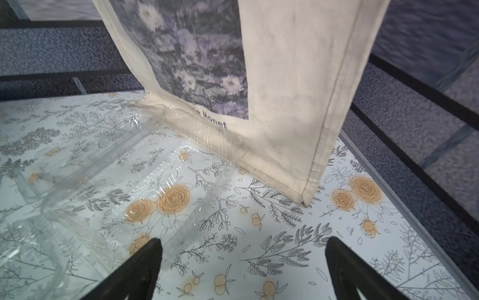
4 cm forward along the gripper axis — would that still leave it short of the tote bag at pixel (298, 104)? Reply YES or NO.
YES
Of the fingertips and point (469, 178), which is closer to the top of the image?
Point (469, 178) is nearer the top of the image than the fingertips.
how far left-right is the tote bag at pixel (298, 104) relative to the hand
Close to 0.054 m to the right.
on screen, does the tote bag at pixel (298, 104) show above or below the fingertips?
The tote bag at pixel (298, 104) appears above the fingertips in the image.
